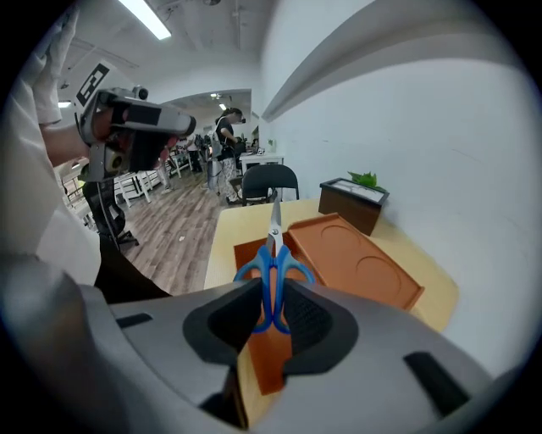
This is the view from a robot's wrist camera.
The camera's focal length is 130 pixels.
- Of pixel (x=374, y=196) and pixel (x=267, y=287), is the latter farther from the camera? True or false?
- false
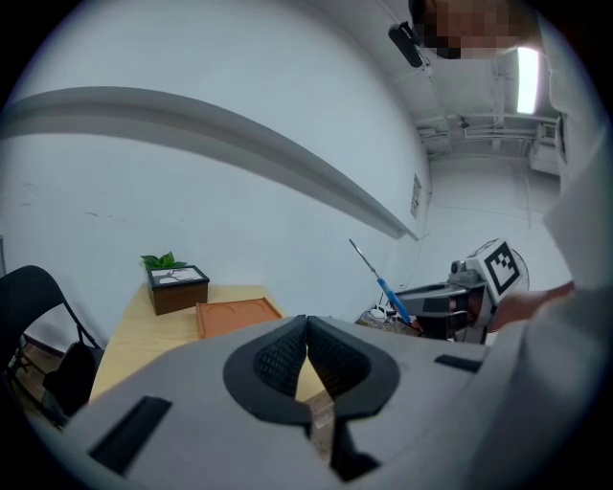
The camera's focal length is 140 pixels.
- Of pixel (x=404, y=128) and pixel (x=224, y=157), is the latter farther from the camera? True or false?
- false
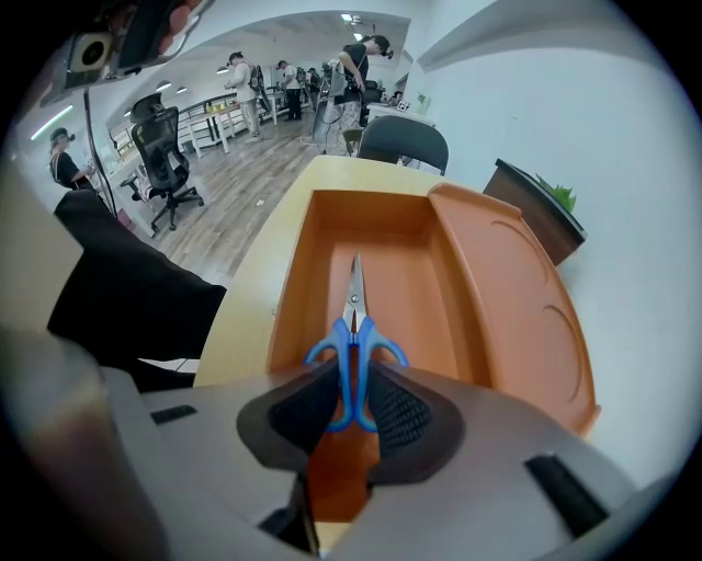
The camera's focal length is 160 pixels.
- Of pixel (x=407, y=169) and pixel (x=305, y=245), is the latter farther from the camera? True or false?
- false
